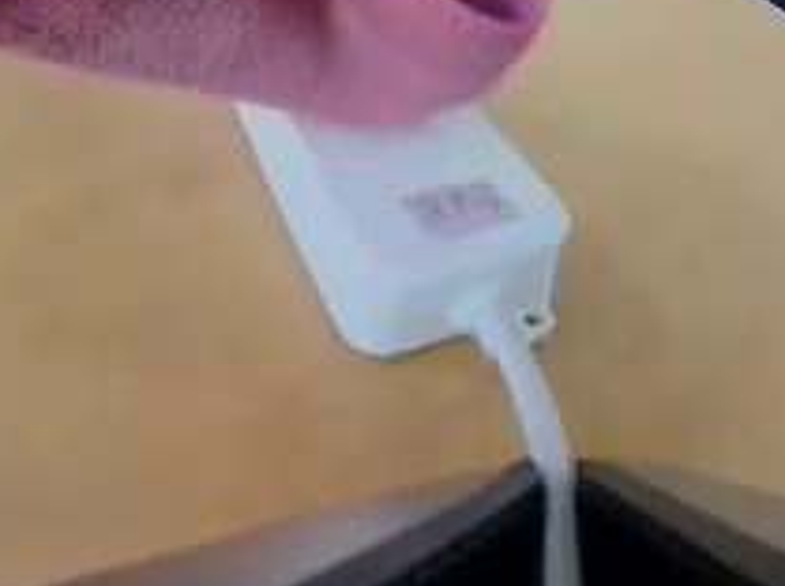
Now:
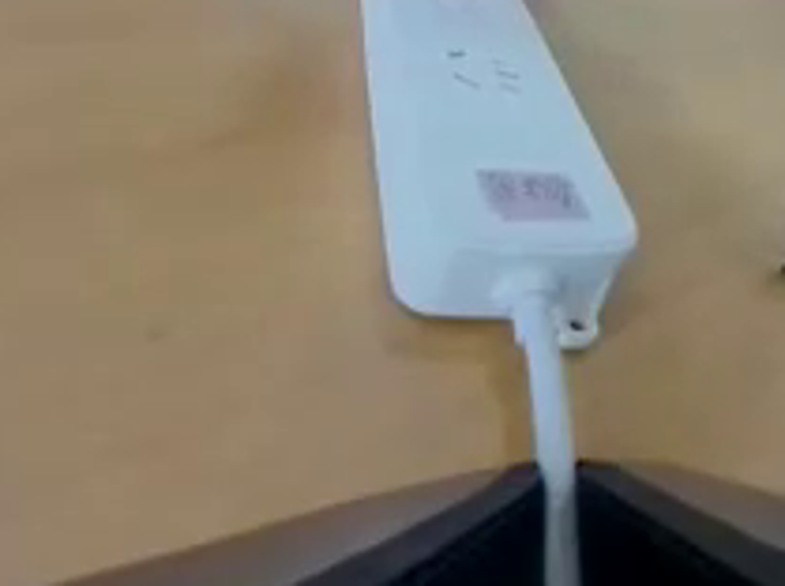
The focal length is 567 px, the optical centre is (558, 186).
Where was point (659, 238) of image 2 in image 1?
[588, 235]
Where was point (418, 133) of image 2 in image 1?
[353, 157]
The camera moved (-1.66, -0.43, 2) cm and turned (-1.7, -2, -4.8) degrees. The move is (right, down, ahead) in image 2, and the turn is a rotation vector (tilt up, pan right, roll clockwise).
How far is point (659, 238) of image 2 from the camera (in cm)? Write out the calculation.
In image 1: (588, 235)
Lens distortion: small
Corrected for the turn = (588, 235) rotated by (1.7, 2, 4.8) degrees = (604, 221)
Parallax in x = 604 − 659 = -55 px
Pixels from centre = 604 − 558 = 46 px
Depth = (focal length × move right − pixels from centre × move ahead) / parallax = (567 × (-1.66) − 46 × 2) / (-55) = (-941.22 − 92) / (-55) = -1033.22 / (-55) = 18.8 cm
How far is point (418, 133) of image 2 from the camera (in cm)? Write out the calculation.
In image 1: (353, 157)
Lens distortion: small
Corrected for the turn = (353, 157) rotated by (1.7, 2, 4.8) degrees = (378, 124)
Parallax in x = 378 − 418 = -40 px
Pixels from centre = 378 − 558 = -180 px
Depth = (focal length × move right − pixels from centre × move ahead) / parallax = (567 × (-1.66) − (-180) × 2) / (-40) = (-941.22 − (-360)) / (-40) = -581.22 / (-40) = 14.5 cm
